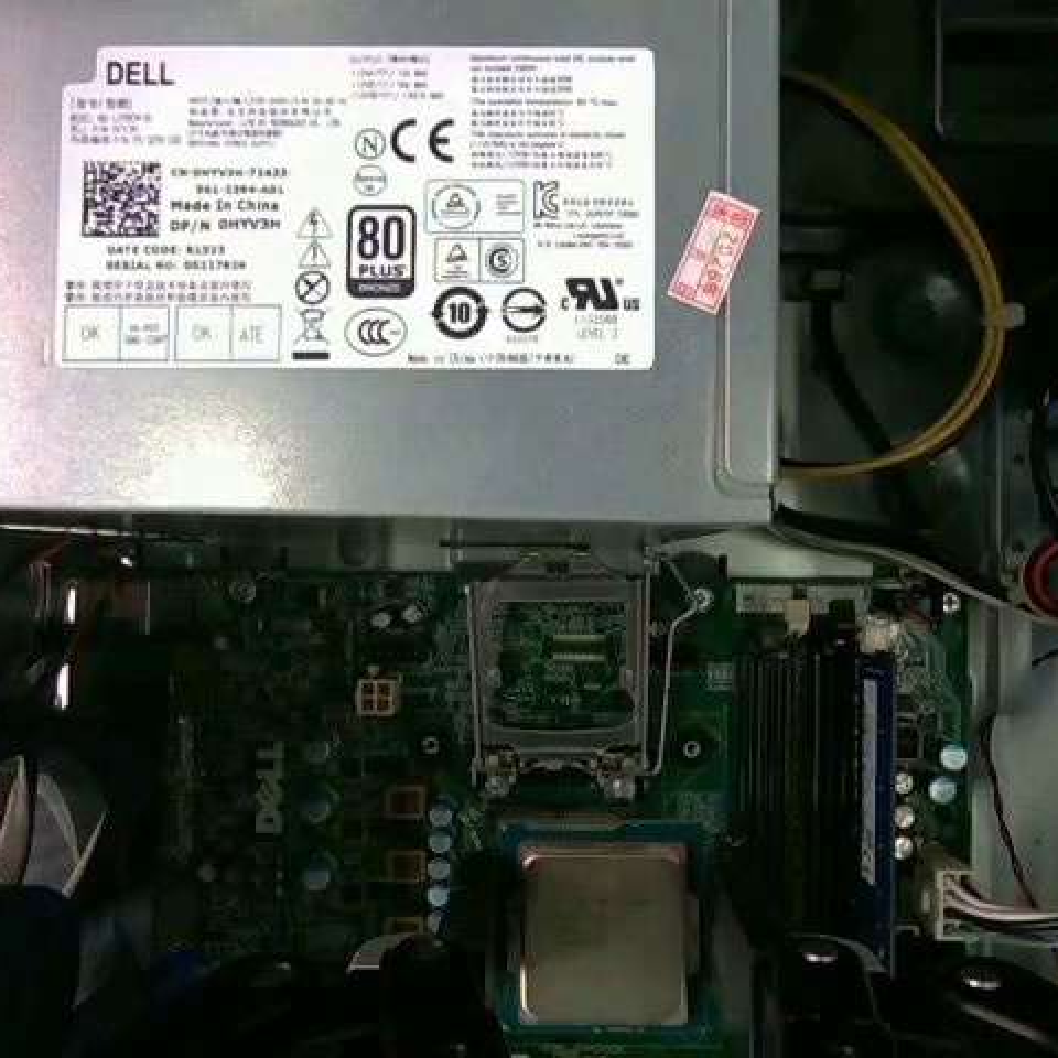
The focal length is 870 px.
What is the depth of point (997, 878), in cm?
25.6
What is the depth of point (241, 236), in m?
0.112
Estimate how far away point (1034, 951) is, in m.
0.262
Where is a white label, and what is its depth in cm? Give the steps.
Pixel: (278, 208)
Edges: (60, 208), (653, 208)
Apparent size = 653 − 60 = 593 px
Actual size ≈ 7.7 cm
Distance = focal length × actual size / apparent size = 870 × 7.7 / 593 = 11.3 cm
